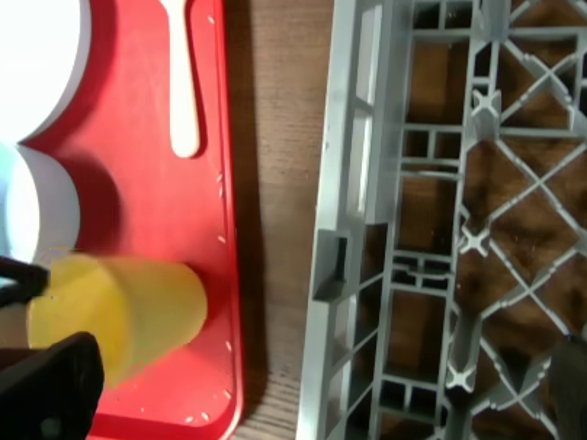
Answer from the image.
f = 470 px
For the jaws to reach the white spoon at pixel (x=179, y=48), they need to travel 10.3 centimeters left, 2.1 centimeters up and 26.5 centimeters forward.
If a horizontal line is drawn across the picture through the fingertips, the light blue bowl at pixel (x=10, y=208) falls above it.
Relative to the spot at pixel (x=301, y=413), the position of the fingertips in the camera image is higher.
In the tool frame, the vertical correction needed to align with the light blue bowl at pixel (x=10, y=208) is 10.6 centimeters down.
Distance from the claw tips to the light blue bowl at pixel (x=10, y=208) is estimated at 38.8 centimeters.
